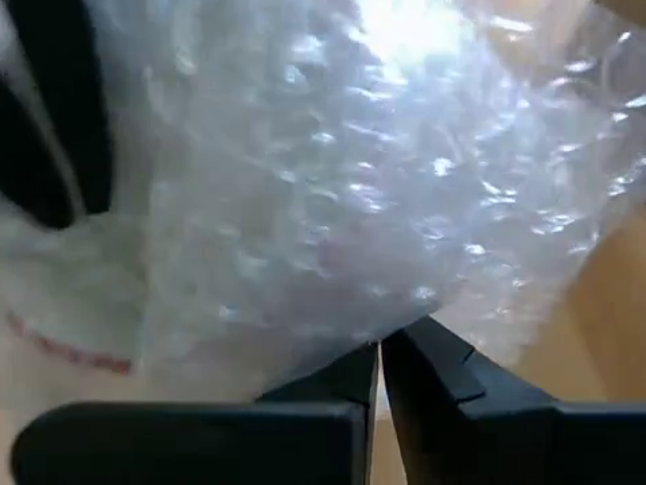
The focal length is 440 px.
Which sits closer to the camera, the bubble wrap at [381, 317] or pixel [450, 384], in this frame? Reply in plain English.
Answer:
From the camera's viewpoint, the closer of the bubble wrap at [381, 317] and pixel [450, 384] is pixel [450, 384].
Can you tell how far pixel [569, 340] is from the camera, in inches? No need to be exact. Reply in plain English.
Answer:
The depth of pixel [569, 340] is 5 in.
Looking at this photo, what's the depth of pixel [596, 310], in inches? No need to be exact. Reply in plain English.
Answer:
Pixel [596, 310] appears at a camera distance of 5 in.
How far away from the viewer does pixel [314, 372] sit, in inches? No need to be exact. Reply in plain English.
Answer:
From where the picture was taken, pixel [314, 372] is about 3 in away.
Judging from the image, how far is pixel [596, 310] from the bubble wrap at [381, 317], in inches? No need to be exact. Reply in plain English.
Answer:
The vector from pixel [596, 310] to the bubble wrap at [381, 317] has a length of 3 in.
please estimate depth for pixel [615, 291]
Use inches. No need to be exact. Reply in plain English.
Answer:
Relative to the camera, pixel [615, 291] sits at a depth of 5 in.
